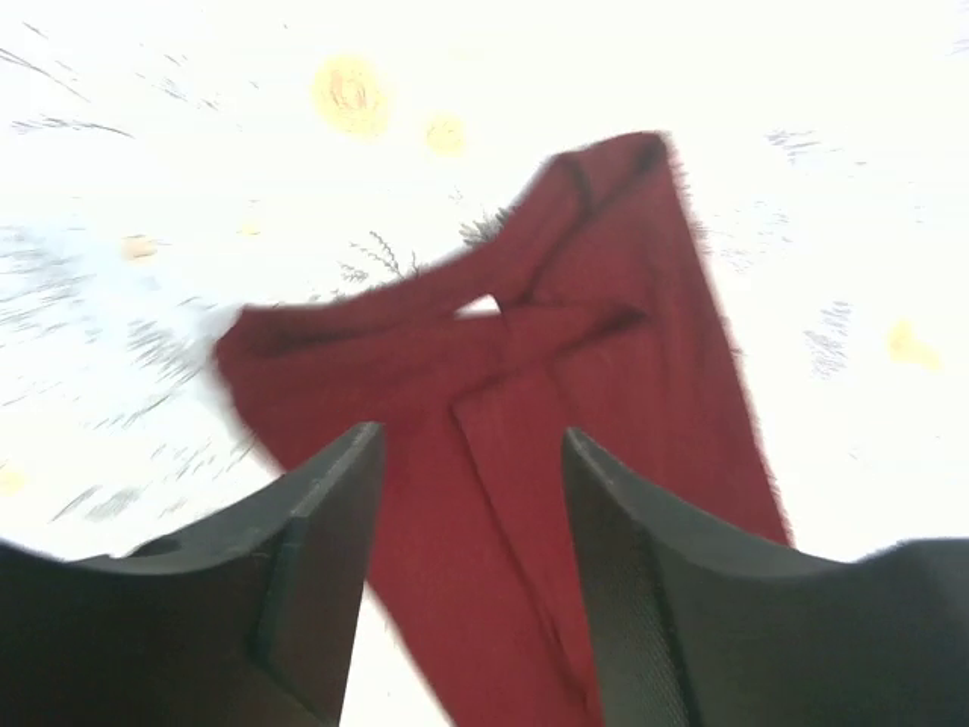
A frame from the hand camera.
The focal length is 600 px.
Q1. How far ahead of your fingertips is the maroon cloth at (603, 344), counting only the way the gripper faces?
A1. approximately 11.8 cm

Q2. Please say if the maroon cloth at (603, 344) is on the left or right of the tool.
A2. right

